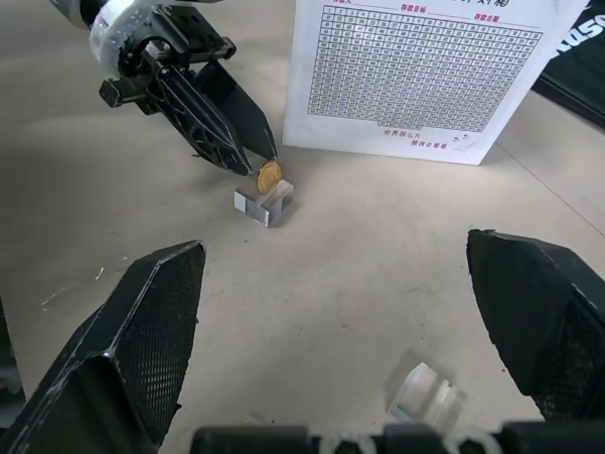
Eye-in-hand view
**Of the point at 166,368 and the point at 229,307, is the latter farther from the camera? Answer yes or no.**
Yes

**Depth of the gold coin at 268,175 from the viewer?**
0.271 m from the camera.

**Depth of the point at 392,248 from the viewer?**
Approximately 0.284 m.

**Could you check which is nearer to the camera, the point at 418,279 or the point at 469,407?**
The point at 469,407 is nearer the lens.

